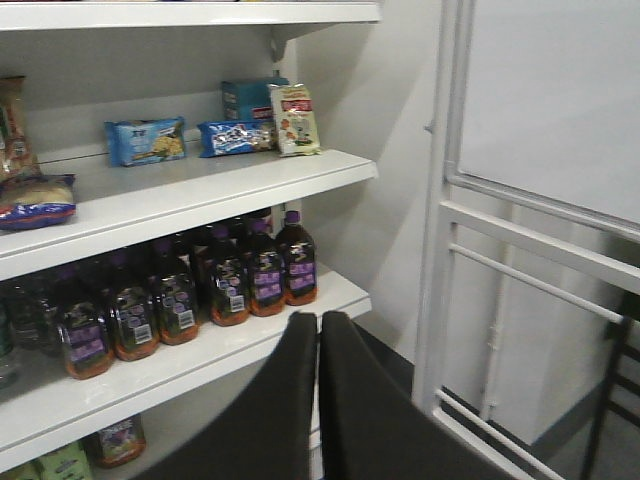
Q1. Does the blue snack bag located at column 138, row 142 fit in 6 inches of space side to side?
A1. yes

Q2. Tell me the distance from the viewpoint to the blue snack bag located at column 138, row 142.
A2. Depth: 39.0 inches.

